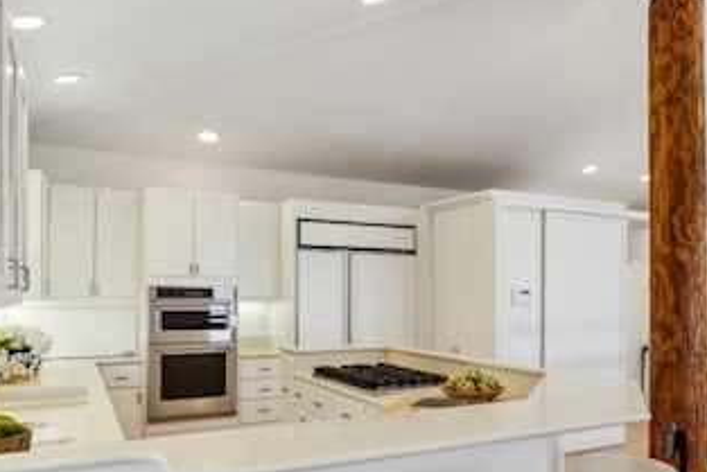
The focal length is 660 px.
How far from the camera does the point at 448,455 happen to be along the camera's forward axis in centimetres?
189

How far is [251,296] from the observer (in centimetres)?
589

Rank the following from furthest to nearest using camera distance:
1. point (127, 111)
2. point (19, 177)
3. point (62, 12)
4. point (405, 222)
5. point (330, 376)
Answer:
1. point (405, 222)
2. point (127, 111)
3. point (330, 376)
4. point (62, 12)
5. point (19, 177)

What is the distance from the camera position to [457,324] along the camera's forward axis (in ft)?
18.7

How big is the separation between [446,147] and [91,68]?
307 centimetres

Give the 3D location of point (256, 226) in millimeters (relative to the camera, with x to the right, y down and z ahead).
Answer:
(-797, -59, 5994)

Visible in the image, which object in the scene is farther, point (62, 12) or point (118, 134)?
point (118, 134)

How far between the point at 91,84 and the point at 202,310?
194cm

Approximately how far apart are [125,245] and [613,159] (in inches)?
182

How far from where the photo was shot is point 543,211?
17.9ft

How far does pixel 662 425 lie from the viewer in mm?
3234

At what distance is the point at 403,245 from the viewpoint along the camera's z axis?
6.24 meters

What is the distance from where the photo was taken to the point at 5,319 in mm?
5317

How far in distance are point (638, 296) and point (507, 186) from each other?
91.2 inches

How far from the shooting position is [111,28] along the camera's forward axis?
3.45 meters

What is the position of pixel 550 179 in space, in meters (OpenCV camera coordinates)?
(2.13, -0.60, 6.95)

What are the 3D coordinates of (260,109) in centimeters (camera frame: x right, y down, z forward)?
(-64, -92, 521)

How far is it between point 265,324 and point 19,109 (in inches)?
159

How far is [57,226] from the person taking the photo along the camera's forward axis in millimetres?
5334

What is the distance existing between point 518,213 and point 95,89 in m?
3.12

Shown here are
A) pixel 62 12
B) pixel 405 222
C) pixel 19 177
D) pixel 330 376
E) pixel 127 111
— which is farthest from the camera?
pixel 405 222

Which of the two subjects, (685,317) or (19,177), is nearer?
(19,177)

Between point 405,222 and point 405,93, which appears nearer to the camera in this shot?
point 405,93
